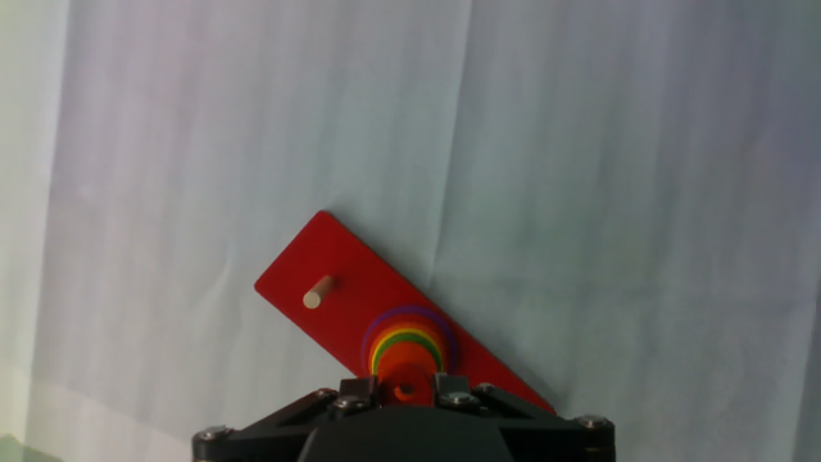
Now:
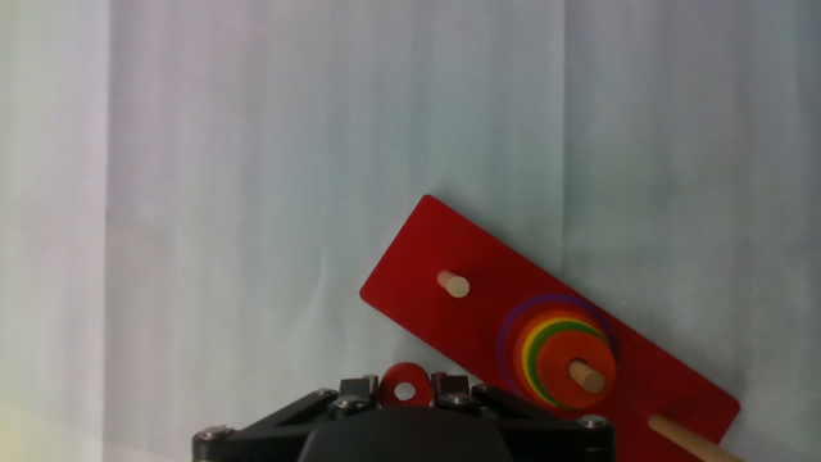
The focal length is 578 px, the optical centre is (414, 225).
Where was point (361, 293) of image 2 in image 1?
[255, 286]
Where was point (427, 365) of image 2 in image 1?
[307, 351]
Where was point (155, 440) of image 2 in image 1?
[73, 384]
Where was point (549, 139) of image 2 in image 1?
[435, 176]
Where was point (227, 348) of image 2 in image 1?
[141, 316]
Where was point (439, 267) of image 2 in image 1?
[325, 272]
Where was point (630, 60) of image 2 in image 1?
[513, 118]
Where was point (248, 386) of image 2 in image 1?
[154, 350]
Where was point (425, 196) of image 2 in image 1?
[320, 212]
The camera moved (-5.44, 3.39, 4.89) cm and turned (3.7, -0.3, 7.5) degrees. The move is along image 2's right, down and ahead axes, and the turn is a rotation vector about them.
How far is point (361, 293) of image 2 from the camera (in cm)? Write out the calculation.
Same point in image 1: (255, 286)
Lens distortion: small
Without the rotation = (255, 286) rotated by (-3.7, 0.3, -7.5) degrees = (269, 344)
Parallax in x = 269 - 361 = -92 px
Pixels from centre = 269 - 414 = -145 px
Depth = (focal length * move right - pixels from centre * move ahead) / parallax = (578 * (-5.44) - (-145) * 4.89) / (-92) = (-3144.32 - (-709.05)) / (-92) = -2435.27 / (-92) = 26.5 cm
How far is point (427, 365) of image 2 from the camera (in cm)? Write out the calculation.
Same point in image 1: (307, 351)
Lens distortion: small
Without the rotation = (307, 351) rotated by (-3.7, 0.3, -7.5) degrees = (328, 403)
Parallax in x = 328 - 427 = -99 px
Pixels from centre = 328 - 414 = -86 px
Depth = (focal length * move right - pixels from centre * move ahead) / parallax = (578 * (-5.44) - (-86) * 4.89) / (-99) = (-3144.32 - (-420.54)) / (-99) = -2723.78 / (-99) = 27.5 cm
